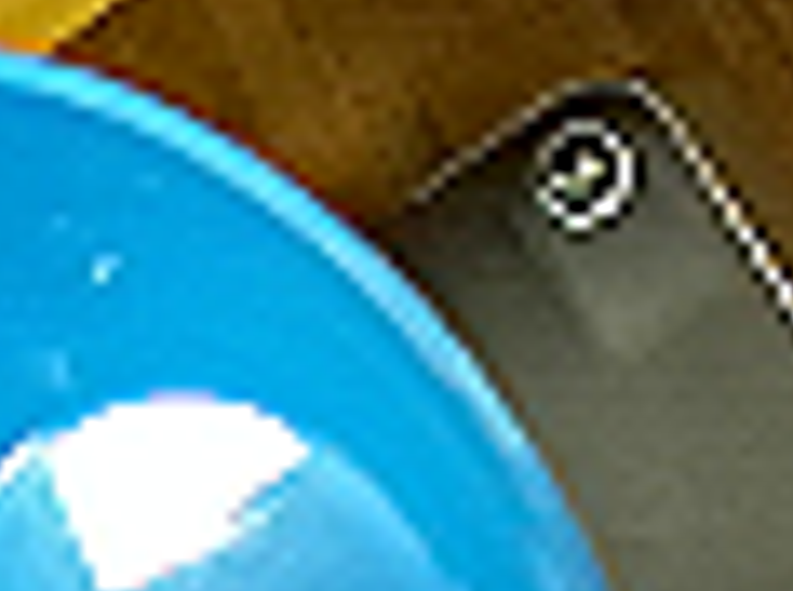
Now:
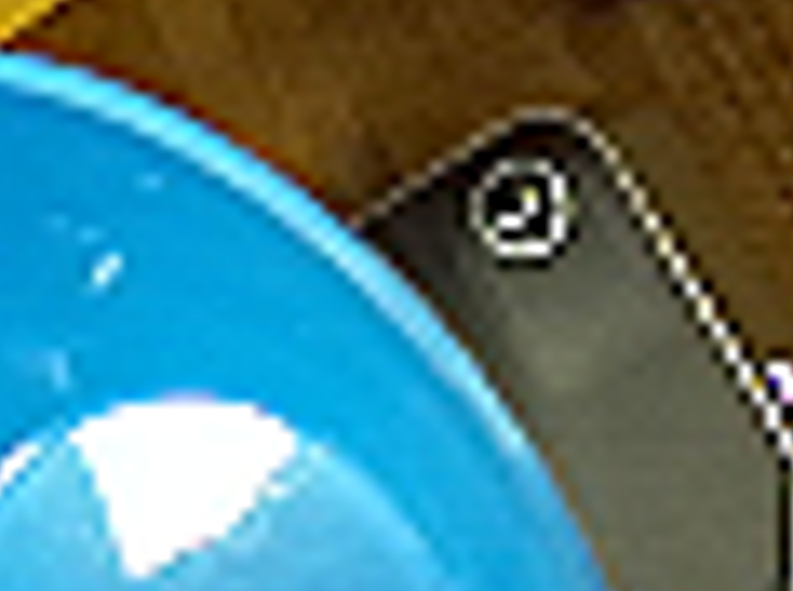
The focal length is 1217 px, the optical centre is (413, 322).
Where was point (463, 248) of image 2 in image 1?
[524, 217]
